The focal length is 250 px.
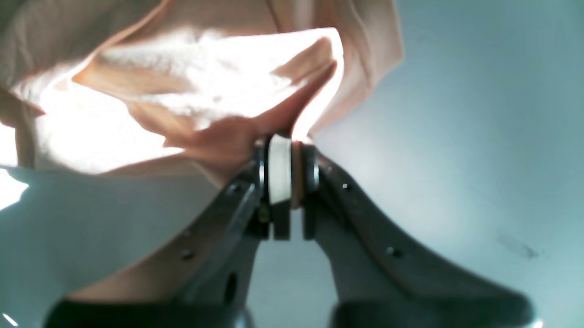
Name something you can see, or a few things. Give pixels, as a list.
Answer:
- T-shirt (183, 91)

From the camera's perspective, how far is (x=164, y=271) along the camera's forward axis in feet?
0.175
